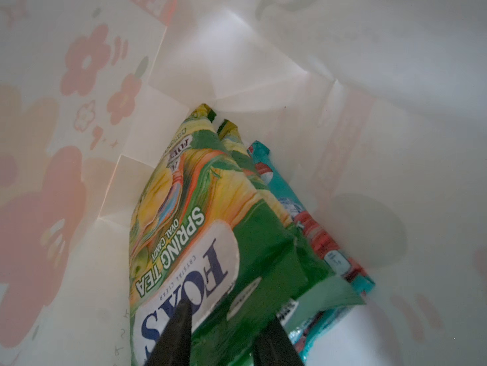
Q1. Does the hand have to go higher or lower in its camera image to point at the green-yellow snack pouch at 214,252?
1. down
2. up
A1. 2

